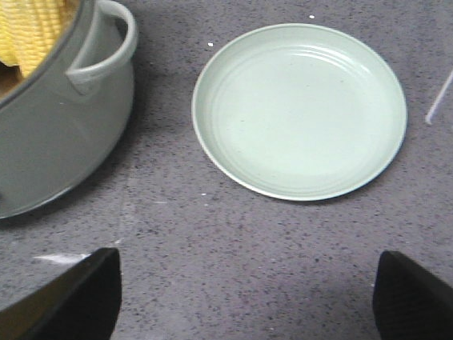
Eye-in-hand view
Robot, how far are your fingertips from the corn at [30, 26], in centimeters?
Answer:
27.4
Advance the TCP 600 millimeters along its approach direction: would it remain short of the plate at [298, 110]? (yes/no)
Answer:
No.
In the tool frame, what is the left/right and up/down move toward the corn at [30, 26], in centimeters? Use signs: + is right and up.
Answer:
[-15.8, 7.1]
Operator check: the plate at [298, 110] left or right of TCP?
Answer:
right
